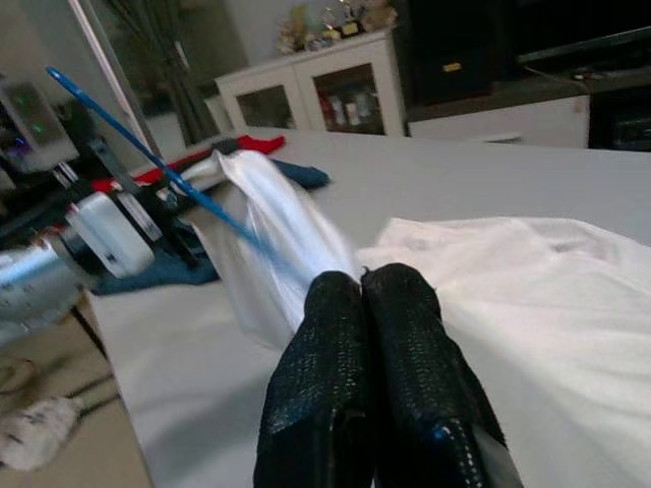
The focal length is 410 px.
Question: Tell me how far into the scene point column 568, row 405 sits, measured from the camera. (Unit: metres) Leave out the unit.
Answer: 0.271

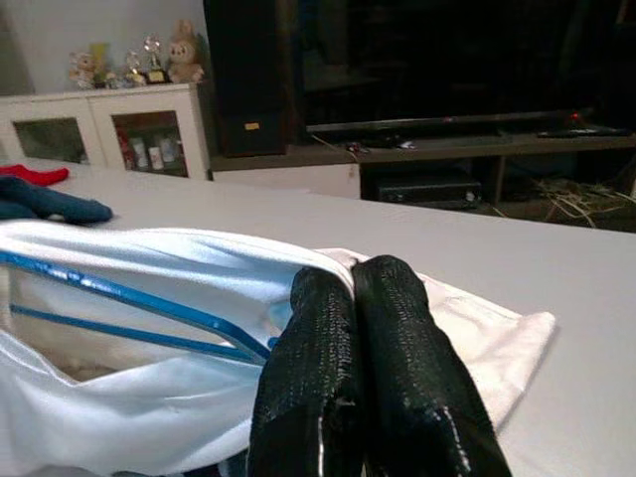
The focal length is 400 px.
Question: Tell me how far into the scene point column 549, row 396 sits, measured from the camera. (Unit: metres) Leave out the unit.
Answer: 0.288

